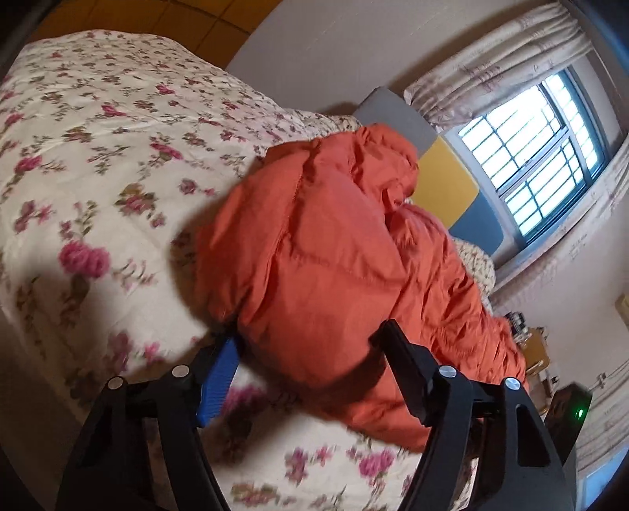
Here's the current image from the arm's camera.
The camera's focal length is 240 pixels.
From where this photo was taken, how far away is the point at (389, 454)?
0.13 metres.
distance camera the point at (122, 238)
0.10 metres.
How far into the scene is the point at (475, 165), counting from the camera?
1.27 metres.
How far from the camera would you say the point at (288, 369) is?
0.10 metres.
